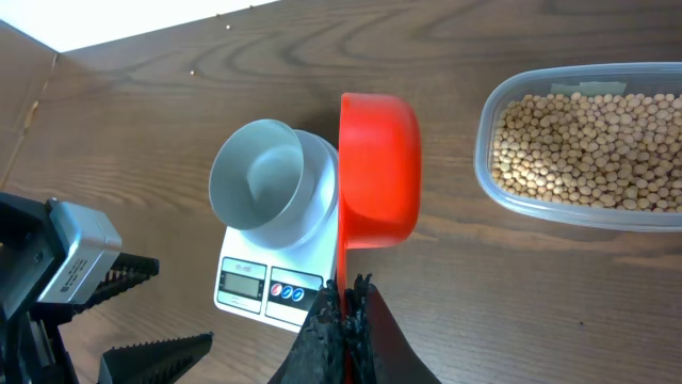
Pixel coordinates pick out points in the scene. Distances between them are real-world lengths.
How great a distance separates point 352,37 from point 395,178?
1.340ft

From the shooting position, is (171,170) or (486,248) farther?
(171,170)

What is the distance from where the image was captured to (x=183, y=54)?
2.015 feet

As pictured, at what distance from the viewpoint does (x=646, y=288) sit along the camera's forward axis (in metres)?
0.264

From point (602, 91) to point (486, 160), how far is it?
0.338 ft

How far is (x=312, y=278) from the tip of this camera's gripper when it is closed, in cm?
27.4

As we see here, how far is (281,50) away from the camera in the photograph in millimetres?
510

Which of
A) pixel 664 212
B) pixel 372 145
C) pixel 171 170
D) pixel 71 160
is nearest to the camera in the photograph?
pixel 372 145

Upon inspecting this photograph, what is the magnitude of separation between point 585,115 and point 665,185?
0.233ft

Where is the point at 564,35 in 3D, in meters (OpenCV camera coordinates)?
(0.228, -0.155, 0.344)

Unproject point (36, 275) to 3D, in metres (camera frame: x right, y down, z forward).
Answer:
(-0.152, 0.043, 0.173)

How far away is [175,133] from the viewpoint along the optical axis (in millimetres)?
560

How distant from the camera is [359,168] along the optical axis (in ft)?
0.340

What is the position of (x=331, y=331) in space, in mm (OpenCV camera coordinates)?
(-1, 30, 73)

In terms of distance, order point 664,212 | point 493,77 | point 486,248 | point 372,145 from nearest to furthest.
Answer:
point 372,145 → point 664,212 → point 486,248 → point 493,77

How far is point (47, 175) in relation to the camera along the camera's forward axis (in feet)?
2.305

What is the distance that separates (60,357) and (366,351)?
21.6 centimetres

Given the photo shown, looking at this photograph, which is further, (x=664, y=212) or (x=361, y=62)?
(x=361, y=62)

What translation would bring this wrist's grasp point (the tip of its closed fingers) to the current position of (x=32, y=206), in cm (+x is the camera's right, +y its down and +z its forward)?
(-16.6, -2.6, 9.2)

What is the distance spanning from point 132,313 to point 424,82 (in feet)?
1.644

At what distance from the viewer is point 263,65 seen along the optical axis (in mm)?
517

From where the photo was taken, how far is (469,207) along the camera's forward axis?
33.6 cm

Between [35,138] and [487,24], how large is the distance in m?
0.936

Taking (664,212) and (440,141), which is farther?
(440,141)

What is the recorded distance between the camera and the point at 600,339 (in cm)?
26.7

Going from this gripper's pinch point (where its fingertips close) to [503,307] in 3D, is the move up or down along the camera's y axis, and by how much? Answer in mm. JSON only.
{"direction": "down", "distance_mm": 68}

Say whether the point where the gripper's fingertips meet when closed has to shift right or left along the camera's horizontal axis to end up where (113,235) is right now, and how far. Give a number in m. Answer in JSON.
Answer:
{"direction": "left", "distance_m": 0.128}
